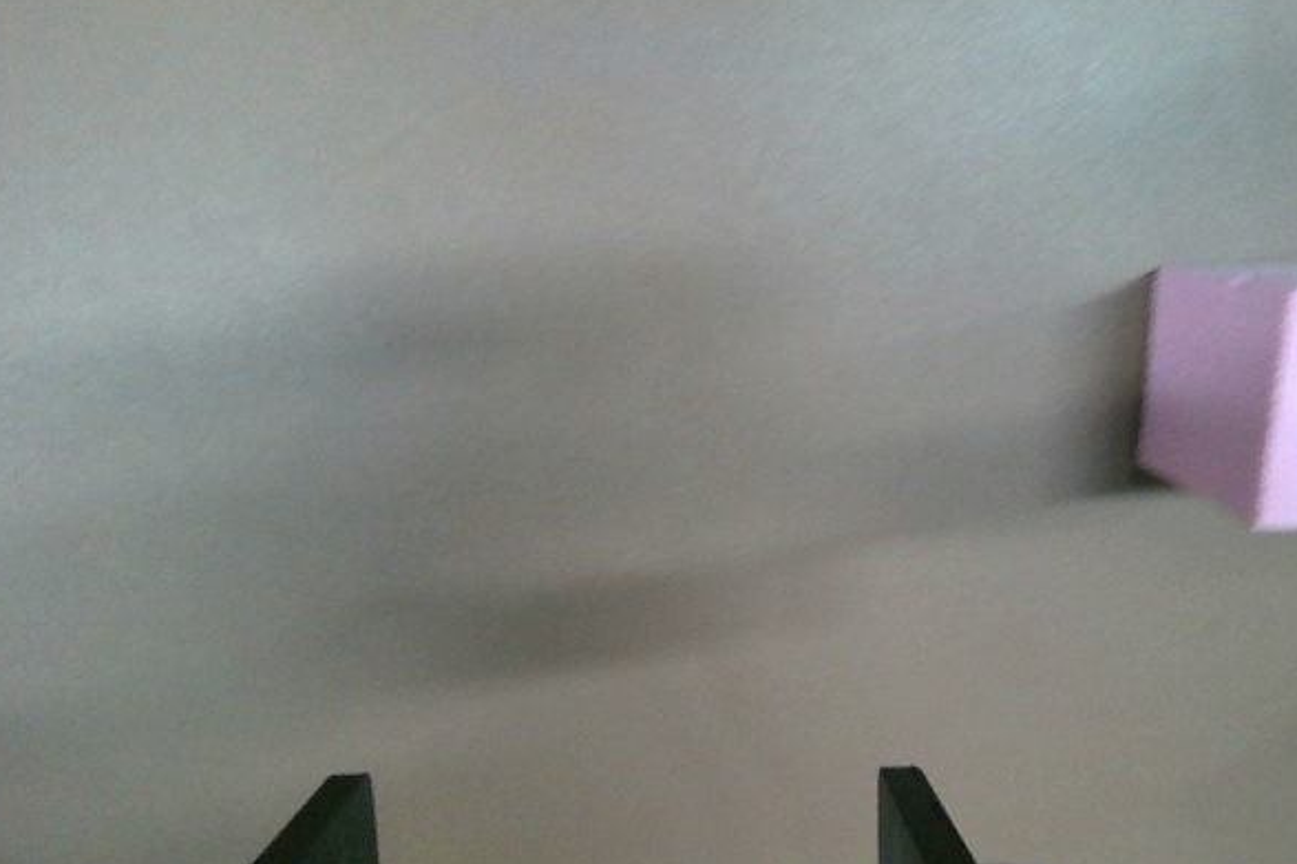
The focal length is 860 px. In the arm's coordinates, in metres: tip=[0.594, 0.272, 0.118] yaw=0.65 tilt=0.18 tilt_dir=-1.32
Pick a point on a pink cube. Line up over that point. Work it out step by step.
Pink cube: at (1267, 356)
Spot straight below the gripper: (674, 548)
Offset right in the image: about 0.147 m
Offset up in the image: about 0.070 m
Image right, in the arm's axes = (cos(yaw), sin(yaw)) = (cos(0.65), sin(0.65)) = (0.796, 0.605)
Image up, in the arm's axes = (-sin(yaw), cos(yaw)) = (-0.605, 0.796)
Move = offset right * image right + offset up * image up = 0.147 * (0.796, 0.605) + 0.070 * (-0.605, 0.796) = (0.075, 0.145) m
Target = tip + move = (0.594, 0.272) + (0.075, 0.145) = (0.669, 0.417) m
Length of the move = sqrt(0.075^2 + 0.145^2) = 0.163 m
Lined up before the move (within 0.02 m)? 0.163 >= 0.02, so no
